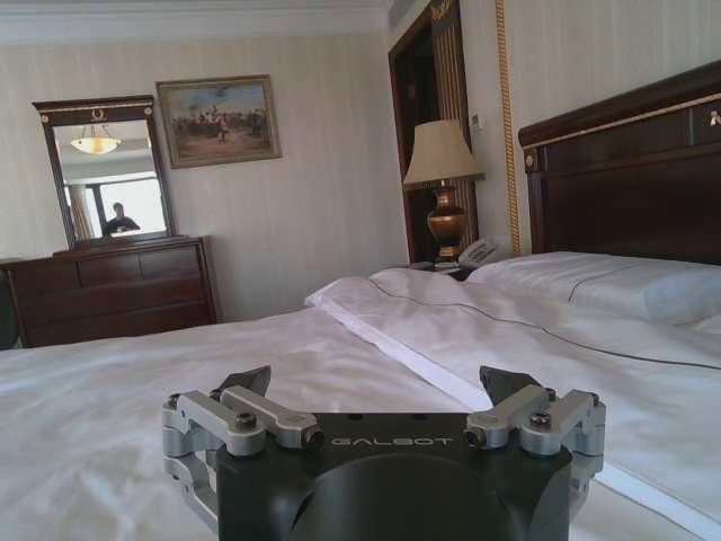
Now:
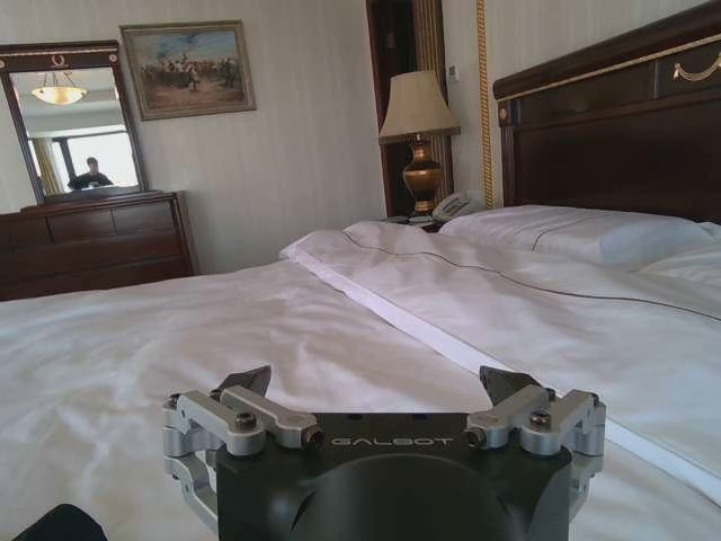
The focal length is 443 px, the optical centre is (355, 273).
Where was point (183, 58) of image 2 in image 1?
[213, 110]
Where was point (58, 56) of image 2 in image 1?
[97, 111]
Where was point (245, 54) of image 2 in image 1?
[272, 106]
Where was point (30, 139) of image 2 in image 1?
[66, 185]
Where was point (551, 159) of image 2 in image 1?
[581, 205]
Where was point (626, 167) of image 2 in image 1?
[664, 214]
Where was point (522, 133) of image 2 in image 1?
[549, 180]
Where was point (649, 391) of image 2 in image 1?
out of view
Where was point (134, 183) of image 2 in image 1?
[162, 228]
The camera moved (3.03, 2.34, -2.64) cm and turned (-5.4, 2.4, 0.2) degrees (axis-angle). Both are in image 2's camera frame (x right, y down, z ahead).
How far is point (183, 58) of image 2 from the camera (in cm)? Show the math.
In image 1: (213, 110)
Lens distortion: small
Corrected for the turn = (213, 110) rotated by (5.4, -2.4, -0.2) degrees = (185, 58)
Shift in x = 185 - 183 = 2 px, too small to triangulate
Estimated depth: about 306.7 cm
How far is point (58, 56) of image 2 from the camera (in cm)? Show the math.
In image 1: (97, 111)
Lens distortion: small
Corrected for the turn = (97, 111) rotated by (5.4, -2.4, -0.2) degrees = (59, 58)
Shift in y = 58 - 56 = 2 px, too small to triangulate
Estimated depth: about 283.1 cm
